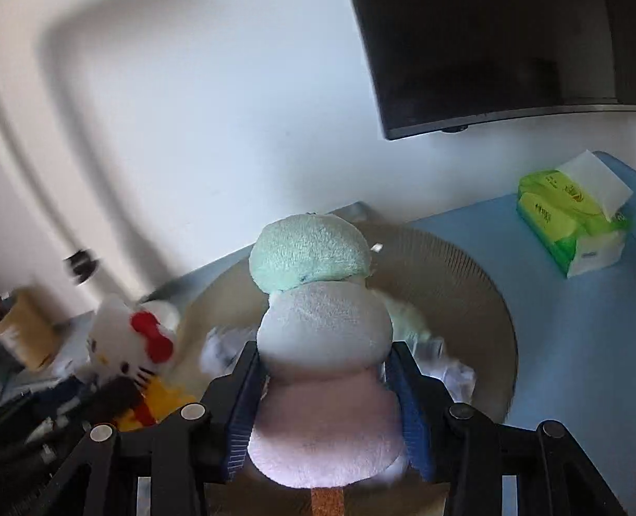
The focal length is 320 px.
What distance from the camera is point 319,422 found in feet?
0.30

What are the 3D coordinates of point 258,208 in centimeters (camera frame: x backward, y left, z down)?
(-37.8, 7.1, -6.0)

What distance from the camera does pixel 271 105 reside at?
12.11 inches

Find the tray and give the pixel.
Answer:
(475, 278)

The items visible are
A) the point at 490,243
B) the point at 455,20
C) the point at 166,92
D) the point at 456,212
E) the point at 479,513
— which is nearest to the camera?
the point at 479,513

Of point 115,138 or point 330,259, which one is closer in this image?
point 330,259

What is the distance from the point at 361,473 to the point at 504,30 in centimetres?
31.8

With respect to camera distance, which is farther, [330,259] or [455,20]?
[455,20]

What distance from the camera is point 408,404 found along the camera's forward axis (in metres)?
0.09

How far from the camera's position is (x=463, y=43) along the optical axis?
19.5cm

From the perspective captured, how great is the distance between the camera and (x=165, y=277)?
41.5 centimetres

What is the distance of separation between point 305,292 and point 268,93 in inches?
10.30

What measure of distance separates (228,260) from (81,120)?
265mm

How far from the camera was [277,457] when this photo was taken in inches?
3.48

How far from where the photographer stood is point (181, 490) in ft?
0.15

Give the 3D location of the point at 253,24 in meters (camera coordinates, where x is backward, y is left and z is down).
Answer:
(-0.252, 0.065, -0.232)

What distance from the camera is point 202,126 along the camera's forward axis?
30.7 centimetres

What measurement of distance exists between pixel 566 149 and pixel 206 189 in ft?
1.71
